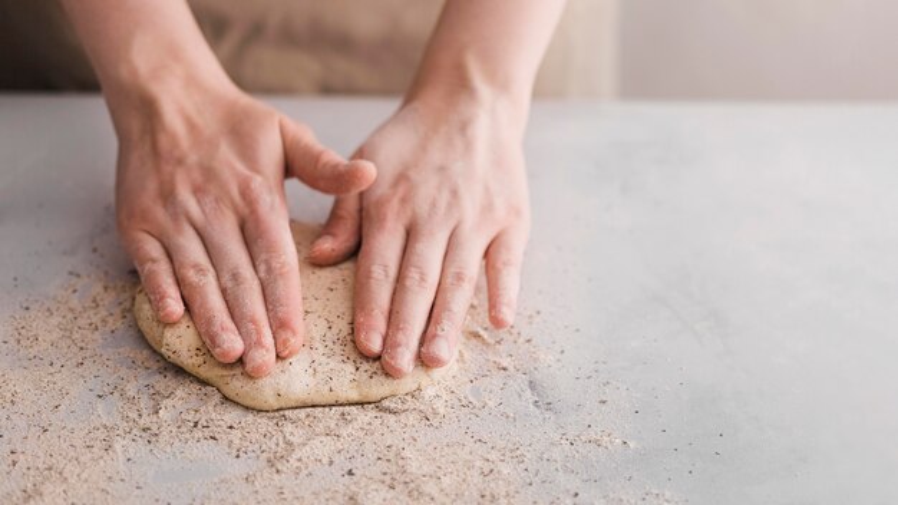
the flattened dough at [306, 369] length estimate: 0.175 metres.
